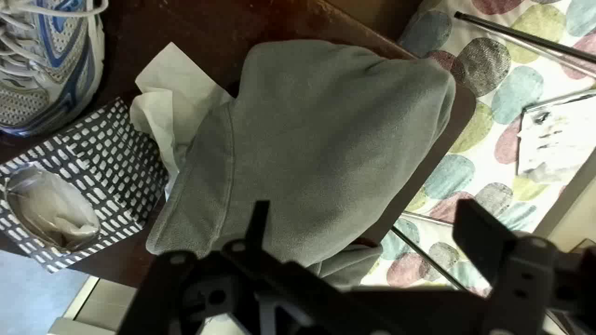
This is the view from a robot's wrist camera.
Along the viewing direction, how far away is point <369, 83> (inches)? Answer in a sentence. The distance from the camera to point <369, 83> comes out to 13.9 inches.
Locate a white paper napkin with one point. <191, 93>
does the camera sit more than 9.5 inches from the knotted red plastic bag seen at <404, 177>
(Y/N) I don't see any knotted red plastic bag in this image.
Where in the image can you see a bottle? The camera can't see the bottle from here.
